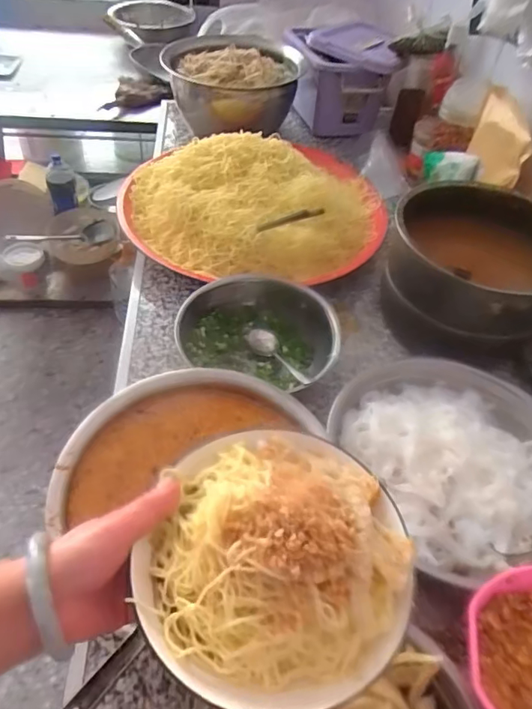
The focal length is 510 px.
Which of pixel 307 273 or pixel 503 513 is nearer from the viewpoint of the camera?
pixel 503 513

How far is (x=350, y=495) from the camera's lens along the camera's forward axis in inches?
13.54

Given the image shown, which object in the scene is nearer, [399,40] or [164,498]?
[164,498]

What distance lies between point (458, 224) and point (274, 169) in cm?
29.5

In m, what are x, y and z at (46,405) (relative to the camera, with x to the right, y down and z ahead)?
(-0.645, 0.148, 1.490)

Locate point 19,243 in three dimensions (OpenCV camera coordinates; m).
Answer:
(-0.857, -0.386, 1.748)

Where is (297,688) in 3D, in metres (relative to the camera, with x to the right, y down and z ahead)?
(0.017, 0.191, 0.301)

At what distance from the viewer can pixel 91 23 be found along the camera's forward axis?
164.7cm

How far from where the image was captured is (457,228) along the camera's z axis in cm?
72.2

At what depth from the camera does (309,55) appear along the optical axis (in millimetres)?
1050

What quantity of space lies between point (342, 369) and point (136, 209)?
1.464 feet

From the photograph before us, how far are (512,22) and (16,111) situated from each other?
47.78 inches

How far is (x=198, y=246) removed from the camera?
74.2 cm

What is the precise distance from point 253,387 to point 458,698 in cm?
31.7

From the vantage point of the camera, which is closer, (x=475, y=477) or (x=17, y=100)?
(x=475, y=477)

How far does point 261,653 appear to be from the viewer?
293mm

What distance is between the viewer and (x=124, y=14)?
1592mm

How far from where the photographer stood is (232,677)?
0.29 m

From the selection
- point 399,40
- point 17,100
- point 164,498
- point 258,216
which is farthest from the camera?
point 17,100

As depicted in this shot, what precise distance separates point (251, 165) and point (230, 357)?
33.1 cm

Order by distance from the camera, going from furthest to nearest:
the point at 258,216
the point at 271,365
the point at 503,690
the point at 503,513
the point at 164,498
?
the point at 258,216
the point at 271,365
the point at 503,513
the point at 503,690
the point at 164,498

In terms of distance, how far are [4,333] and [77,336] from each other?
23.8 cm

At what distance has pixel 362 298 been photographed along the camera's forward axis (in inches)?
31.27
